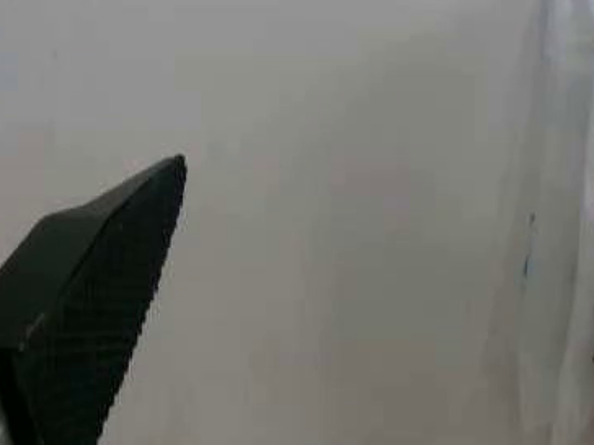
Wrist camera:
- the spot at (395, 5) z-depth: 17.9 inches
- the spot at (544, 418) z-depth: 19.7 inches
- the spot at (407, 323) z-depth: 21.0 inches
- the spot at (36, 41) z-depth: 20.5 inches
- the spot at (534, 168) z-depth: 18.5 inches
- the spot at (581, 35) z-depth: 15.0 inches
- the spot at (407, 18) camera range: 17.9 inches
